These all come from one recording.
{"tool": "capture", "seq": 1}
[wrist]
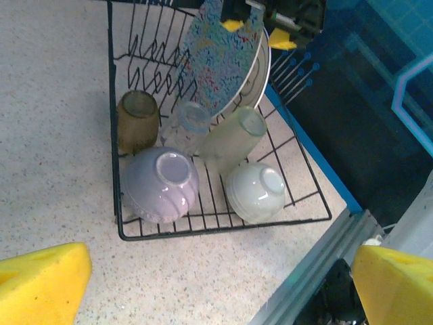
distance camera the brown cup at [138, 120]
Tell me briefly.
The camera is 35.5 cm from the brown cup at [138, 120].
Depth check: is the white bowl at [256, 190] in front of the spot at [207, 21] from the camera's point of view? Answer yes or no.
yes
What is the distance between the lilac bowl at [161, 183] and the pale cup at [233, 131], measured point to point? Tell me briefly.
My estimate is 13.8 cm.
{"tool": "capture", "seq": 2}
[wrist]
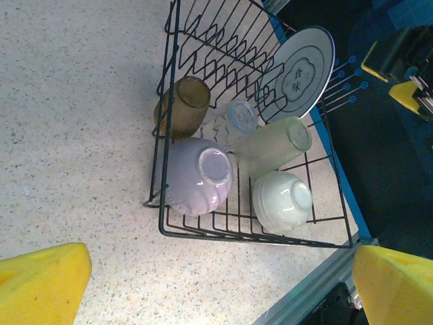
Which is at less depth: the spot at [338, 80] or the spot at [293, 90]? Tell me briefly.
The spot at [293, 90], it seems.
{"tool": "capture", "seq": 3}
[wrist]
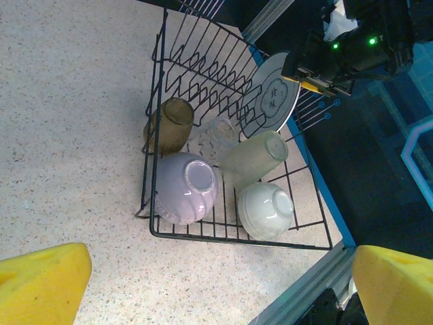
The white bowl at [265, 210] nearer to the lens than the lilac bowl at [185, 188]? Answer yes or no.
no
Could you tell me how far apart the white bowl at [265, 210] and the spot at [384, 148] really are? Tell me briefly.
Around 41.0 cm.
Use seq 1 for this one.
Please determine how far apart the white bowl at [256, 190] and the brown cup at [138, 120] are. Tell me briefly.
About 21.1 cm, straight-line.
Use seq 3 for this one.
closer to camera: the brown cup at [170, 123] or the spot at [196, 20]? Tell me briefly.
That would be the brown cup at [170, 123].
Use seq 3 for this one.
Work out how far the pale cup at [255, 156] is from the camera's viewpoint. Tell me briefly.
Approximately 43.6 cm.
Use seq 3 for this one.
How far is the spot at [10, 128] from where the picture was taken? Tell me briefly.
The camera is 34.4 cm from the spot at [10, 128].
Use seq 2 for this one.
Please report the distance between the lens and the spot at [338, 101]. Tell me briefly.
71.3 cm or so.
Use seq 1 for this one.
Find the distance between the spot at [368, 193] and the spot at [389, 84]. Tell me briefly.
It's about 27.7 cm.
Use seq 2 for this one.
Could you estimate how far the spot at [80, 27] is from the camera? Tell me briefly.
It's roughly 39.9 cm from the lens.
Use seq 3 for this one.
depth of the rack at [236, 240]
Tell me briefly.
I'd estimate 34.5 cm.
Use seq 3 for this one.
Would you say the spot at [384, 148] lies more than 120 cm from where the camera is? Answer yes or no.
no
